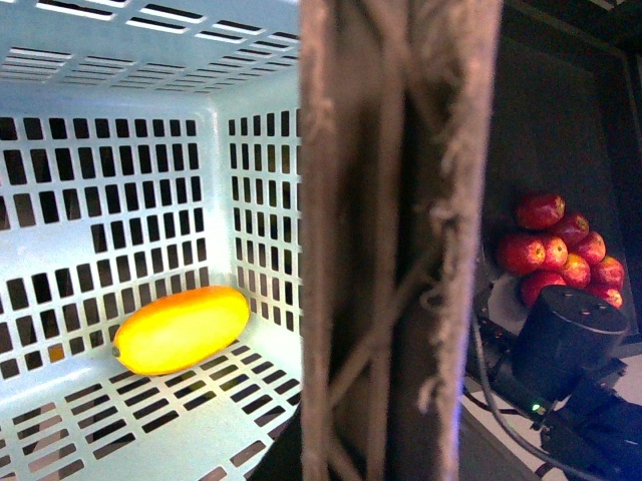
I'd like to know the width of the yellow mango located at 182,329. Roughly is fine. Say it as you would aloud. Six centimetres
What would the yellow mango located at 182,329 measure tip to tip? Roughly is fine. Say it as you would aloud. Eleven centimetres
